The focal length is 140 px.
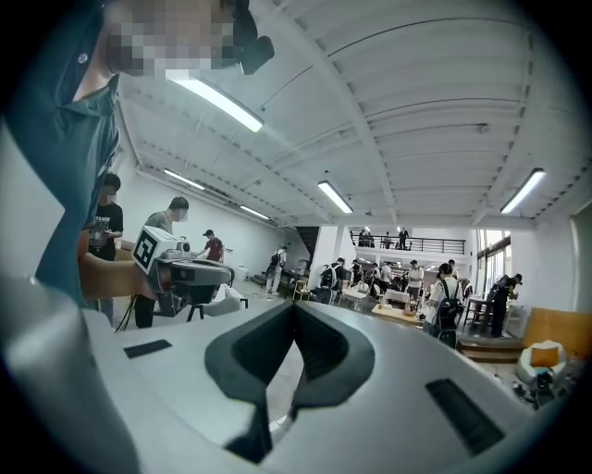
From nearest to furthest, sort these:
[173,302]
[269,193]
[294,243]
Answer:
[173,302] → [269,193] → [294,243]

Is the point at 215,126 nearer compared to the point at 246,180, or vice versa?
the point at 215,126

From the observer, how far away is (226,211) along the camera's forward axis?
4.670 metres

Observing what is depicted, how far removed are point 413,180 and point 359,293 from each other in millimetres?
2765

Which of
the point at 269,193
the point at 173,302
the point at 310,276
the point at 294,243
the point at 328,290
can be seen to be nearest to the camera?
the point at 173,302

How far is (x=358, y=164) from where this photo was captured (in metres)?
1.894

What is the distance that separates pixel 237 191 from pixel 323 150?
9.439 feet

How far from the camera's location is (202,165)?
8.967 ft

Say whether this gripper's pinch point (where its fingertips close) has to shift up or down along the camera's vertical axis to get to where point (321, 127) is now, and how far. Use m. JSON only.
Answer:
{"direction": "up", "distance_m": 1.337}

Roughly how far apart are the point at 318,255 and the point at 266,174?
3.093 metres

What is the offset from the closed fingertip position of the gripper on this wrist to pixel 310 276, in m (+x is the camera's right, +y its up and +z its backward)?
(0.435, -1.300, -4.400)

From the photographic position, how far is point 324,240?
4.740 meters

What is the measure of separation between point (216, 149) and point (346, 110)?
228.3cm

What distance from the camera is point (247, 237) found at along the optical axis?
519.4 cm

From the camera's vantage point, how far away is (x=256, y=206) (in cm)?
452.2

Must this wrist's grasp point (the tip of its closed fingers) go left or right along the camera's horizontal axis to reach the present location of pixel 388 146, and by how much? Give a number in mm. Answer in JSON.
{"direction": "right", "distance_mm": 1143}

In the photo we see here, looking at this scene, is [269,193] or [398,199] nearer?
[398,199]

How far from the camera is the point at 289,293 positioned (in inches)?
173.22

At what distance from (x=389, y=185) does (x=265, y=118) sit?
83.63 inches

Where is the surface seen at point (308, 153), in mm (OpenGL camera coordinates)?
(167, 1228, -1926)

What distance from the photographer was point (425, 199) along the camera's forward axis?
208.7cm

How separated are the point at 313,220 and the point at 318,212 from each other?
0.809m

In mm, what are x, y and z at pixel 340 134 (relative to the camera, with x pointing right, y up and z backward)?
(528, 1220, -1453)

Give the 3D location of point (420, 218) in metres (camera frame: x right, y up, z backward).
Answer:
(2.881, 0.403, -2.661)

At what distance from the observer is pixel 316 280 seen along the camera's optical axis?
4.571 metres

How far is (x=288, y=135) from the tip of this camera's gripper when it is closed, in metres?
2.088
